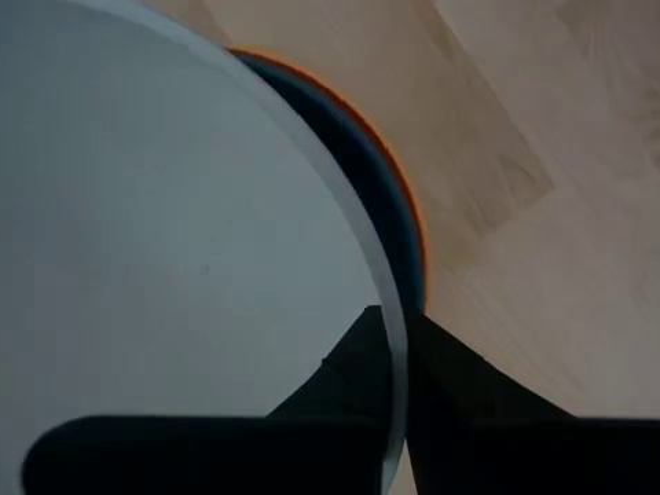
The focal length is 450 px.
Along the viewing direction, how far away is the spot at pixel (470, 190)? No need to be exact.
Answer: 22 centimetres.
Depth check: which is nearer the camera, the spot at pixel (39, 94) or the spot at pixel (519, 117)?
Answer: The spot at pixel (39, 94).
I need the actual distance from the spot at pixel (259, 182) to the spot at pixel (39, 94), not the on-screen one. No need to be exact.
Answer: 6 centimetres.
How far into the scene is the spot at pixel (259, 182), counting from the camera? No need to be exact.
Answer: 11 centimetres.
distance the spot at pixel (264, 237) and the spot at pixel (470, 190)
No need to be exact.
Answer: 14 centimetres.
